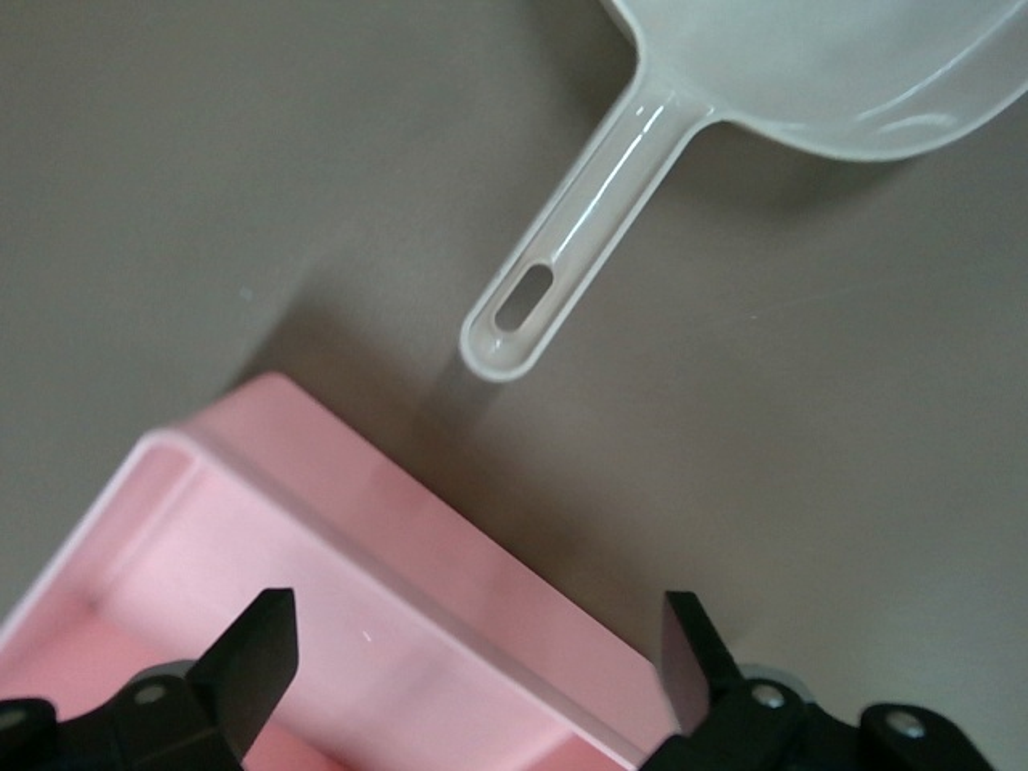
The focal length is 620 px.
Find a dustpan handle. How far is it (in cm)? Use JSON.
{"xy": [640, 137], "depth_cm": 22.0}
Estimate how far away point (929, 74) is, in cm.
26.7
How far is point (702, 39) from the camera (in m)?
0.27
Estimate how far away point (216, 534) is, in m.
0.37
